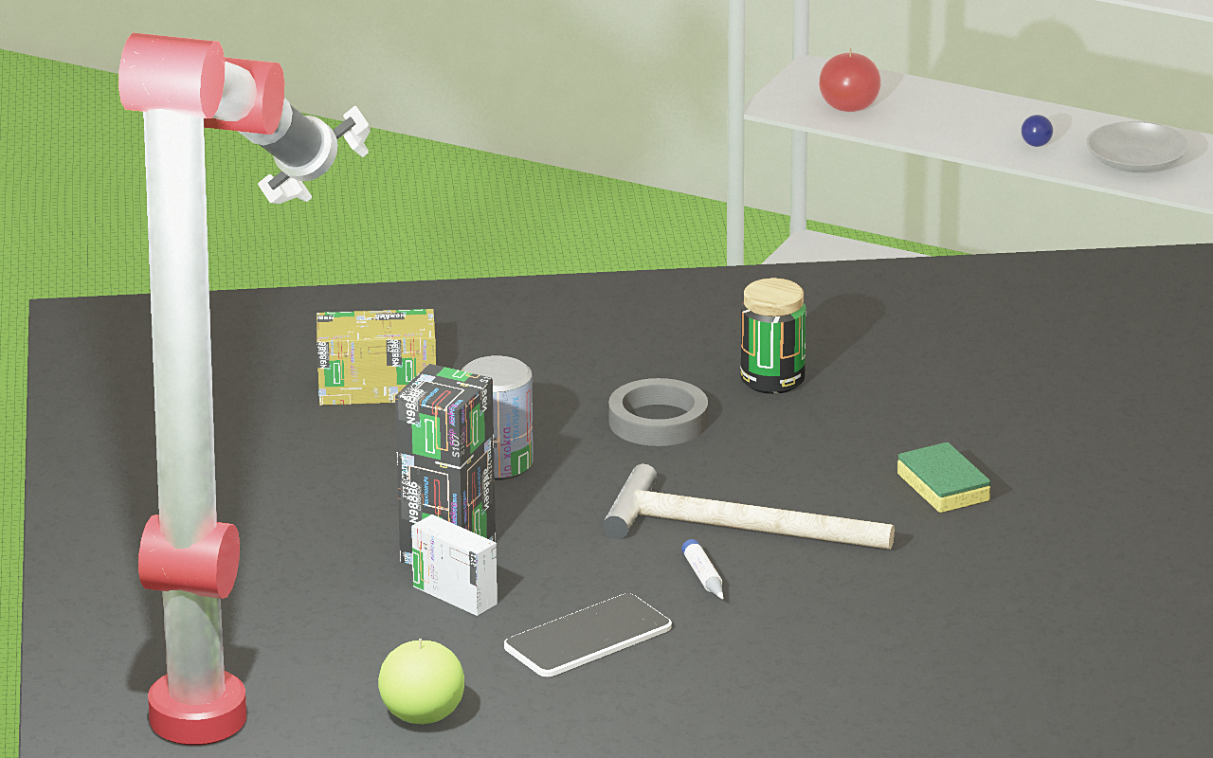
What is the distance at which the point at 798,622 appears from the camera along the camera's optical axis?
487.9cm

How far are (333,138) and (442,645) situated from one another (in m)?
0.530

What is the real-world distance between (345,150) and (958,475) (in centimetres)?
297.3

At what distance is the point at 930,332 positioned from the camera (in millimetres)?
5411

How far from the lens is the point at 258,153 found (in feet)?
25.944

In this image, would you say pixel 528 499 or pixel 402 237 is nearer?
pixel 528 499

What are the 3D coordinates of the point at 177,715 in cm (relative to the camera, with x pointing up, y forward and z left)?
(-31.6, 467.6, 40.3)

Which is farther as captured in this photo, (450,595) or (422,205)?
(422,205)

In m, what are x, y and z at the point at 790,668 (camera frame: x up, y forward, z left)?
(-0.279, 4.805, -0.178)

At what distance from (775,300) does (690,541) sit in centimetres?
37.0

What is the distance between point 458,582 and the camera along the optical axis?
489.4cm

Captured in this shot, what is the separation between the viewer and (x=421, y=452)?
16.117ft

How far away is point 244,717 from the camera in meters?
4.713

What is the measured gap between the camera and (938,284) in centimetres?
550.9

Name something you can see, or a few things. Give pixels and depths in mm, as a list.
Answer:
- phone [587, 635]: 4846 mm

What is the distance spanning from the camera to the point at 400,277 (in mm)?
7530

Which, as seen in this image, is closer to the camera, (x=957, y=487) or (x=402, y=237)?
(x=957, y=487)

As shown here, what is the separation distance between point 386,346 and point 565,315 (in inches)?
11.00
